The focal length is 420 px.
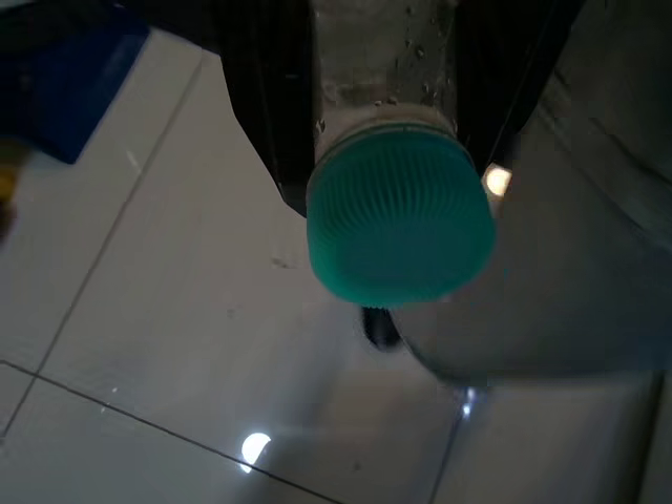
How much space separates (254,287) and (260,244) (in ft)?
0.206

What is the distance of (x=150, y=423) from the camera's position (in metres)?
0.556

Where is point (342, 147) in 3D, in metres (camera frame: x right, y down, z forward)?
(0.001, -0.018, 0.067)

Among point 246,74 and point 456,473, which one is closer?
point 246,74

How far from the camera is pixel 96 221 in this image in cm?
60.1

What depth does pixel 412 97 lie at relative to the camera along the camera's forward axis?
0.071 metres

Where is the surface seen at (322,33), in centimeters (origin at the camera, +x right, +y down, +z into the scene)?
(-0.2, -3.8, 6.8)

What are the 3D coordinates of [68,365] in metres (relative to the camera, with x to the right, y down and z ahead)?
(-0.367, 0.144, 0.565)

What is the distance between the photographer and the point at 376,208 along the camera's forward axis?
0.205 ft

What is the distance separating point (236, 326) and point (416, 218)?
21.64 inches

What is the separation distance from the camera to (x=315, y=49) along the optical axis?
69 mm

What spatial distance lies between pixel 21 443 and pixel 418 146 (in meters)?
0.693

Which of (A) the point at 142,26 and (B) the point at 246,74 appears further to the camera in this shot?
(A) the point at 142,26

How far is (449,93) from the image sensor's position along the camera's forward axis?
0.237 ft

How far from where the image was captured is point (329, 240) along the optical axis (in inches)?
2.65

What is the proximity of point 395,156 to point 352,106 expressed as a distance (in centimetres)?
1.5

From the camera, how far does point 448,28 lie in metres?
0.069

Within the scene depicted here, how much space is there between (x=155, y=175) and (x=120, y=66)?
0.187m

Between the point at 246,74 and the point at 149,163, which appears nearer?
the point at 246,74

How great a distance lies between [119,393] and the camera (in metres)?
0.562
